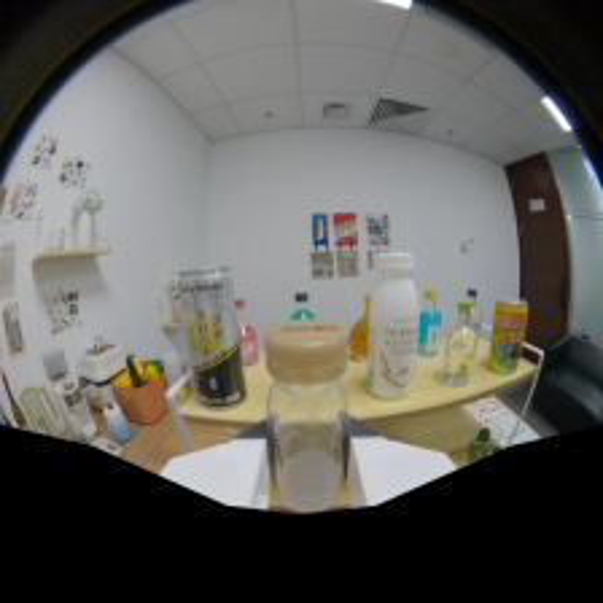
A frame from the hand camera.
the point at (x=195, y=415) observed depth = 0.204 metres
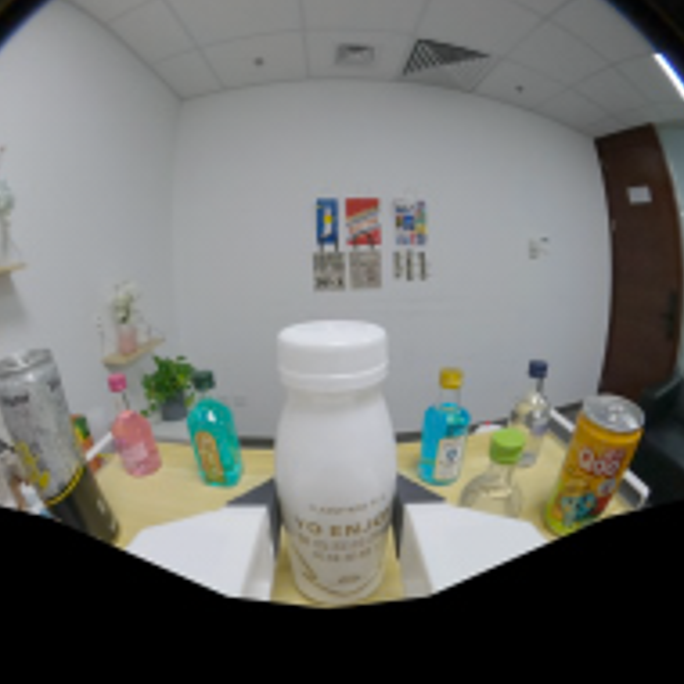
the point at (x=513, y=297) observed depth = 1.986 metres
